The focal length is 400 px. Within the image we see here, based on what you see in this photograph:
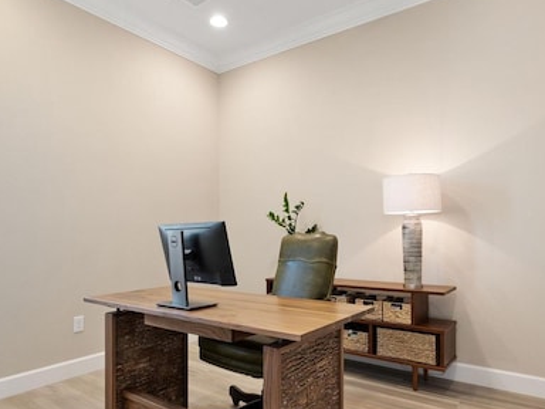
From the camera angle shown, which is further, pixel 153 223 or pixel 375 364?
pixel 153 223

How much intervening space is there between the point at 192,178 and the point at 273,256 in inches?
46.6

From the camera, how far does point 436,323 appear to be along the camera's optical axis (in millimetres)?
2812

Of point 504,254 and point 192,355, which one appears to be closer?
point 504,254

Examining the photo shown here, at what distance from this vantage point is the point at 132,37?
3.75 metres

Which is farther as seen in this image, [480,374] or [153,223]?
[153,223]

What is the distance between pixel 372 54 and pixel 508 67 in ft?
3.58

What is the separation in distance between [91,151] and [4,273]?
1.13 meters

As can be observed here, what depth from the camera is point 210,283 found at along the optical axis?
6.77 feet

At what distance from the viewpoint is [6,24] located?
296 centimetres

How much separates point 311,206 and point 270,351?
236 cm

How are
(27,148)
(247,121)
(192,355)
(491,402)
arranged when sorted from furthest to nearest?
(247,121) > (192,355) > (27,148) > (491,402)

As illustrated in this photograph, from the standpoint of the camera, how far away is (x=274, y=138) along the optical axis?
409cm

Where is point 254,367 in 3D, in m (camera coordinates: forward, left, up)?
(2.04, 0.09, -0.86)

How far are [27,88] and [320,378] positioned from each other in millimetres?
2874

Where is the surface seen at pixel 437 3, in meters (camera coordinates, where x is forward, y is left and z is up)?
(3.13, -1.29, 1.55)

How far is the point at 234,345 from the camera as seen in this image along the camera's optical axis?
87.1 inches

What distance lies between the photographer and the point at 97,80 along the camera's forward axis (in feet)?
11.3

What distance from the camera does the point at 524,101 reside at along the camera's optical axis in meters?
2.72

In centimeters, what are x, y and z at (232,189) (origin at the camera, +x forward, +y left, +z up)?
(441, 44, 15)

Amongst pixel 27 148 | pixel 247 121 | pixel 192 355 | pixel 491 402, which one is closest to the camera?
pixel 491 402

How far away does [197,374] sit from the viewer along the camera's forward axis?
3143 millimetres

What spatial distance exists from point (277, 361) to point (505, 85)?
2545 millimetres
